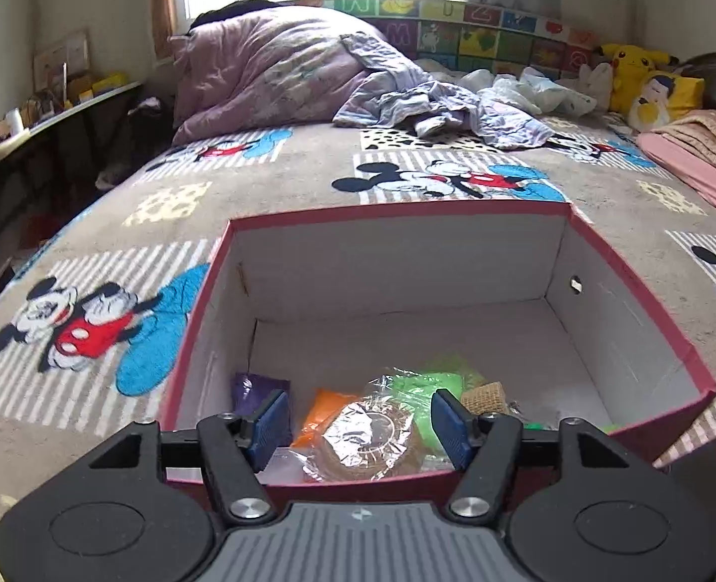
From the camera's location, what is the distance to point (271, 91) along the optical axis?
2.978 ft

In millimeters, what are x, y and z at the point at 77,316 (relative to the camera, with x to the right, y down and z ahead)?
(-332, 27, 355)

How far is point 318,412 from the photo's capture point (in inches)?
9.22

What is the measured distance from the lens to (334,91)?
0.932 m

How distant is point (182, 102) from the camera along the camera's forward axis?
997 millimetres

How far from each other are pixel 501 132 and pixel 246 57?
0.746 m

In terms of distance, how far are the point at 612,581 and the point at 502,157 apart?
77.9cm

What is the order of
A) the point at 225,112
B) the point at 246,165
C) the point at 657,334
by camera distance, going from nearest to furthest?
the point at 657,334 → the point at 246,165 → the point at 225,112

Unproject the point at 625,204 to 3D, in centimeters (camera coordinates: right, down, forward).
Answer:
(47.7, -16.0, 53.6)

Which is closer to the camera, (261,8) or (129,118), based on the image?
(261,8)

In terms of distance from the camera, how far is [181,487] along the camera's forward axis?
111 millimetres

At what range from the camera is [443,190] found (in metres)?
0.547

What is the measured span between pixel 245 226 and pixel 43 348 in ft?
0.976

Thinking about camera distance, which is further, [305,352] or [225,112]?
[225,112]

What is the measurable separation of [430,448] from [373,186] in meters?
0.444

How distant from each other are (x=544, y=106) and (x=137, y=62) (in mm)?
1708

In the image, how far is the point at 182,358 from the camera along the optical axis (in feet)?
0.561

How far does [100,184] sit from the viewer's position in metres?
1.239

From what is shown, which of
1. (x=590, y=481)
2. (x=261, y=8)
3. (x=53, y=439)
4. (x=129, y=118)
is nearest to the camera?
(x=590, y=481)

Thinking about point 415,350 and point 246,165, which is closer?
point 415,350

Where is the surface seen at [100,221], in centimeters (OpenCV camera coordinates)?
(-47.7, -13.4, 57.2)

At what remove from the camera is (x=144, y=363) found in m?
0.299

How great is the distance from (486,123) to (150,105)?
1.205 metres
